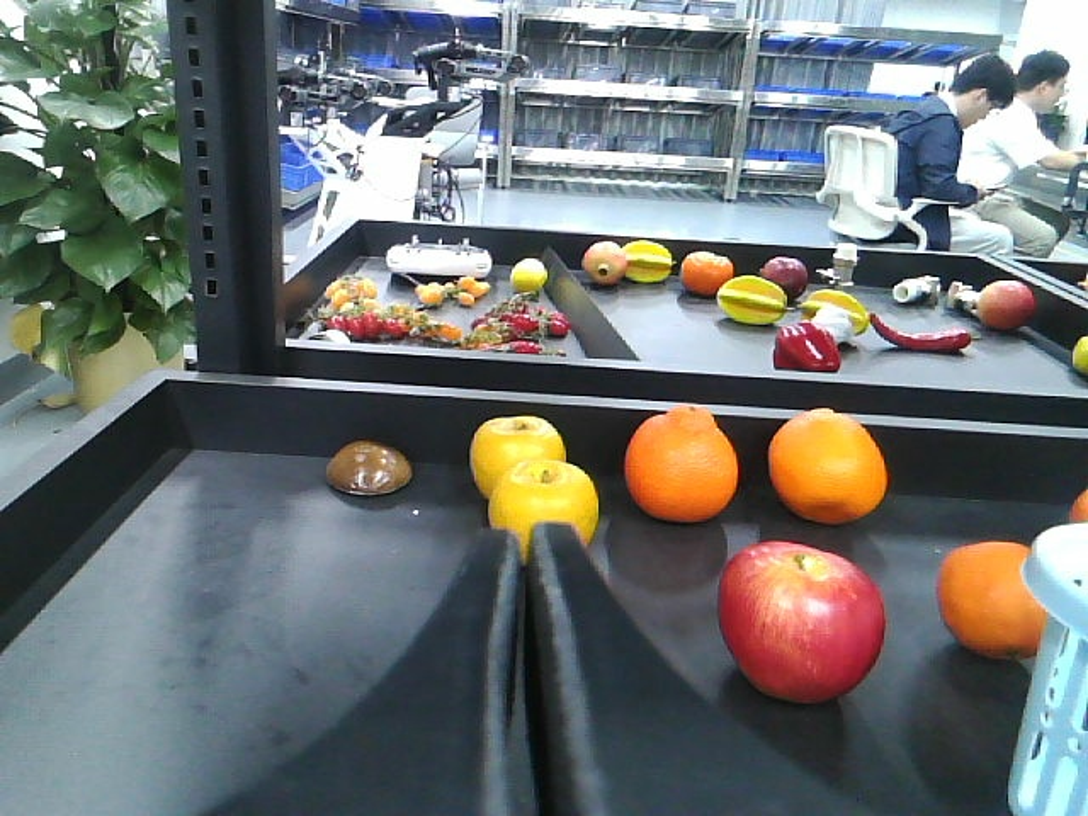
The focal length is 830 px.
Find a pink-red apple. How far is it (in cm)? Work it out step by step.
Pixel: (799, 621)
Edge pixels: (788, 701), (810, 548)
Span in pixels = √((810 - 788)² + (701 - 548)²) = 155 px
Real span ≈ 9.3 cm
Depth = focal length × real span / span in pixels = 830 × 9.3 / 155 = 49.8 cm
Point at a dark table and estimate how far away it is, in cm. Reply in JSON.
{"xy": [206, 631], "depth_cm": 52.9}
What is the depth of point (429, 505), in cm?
71.4
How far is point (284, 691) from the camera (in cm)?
48.6
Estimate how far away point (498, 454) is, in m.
0.688
